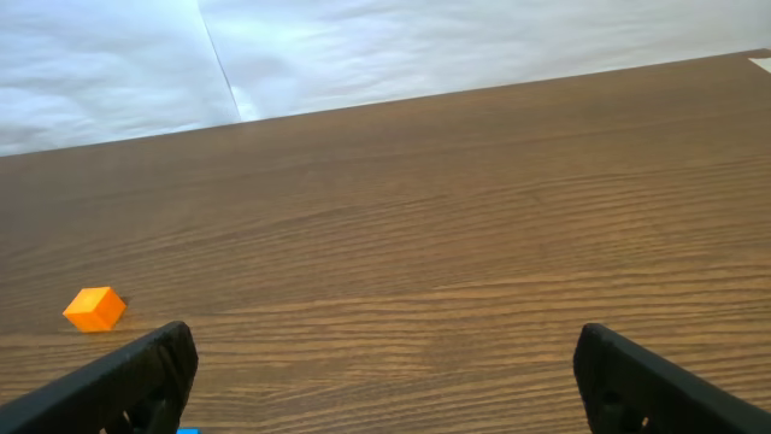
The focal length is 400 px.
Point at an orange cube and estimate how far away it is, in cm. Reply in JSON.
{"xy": [95, 306], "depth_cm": 31.7}
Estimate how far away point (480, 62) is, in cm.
58.5
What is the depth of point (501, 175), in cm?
42.6
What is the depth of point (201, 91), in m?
0.600
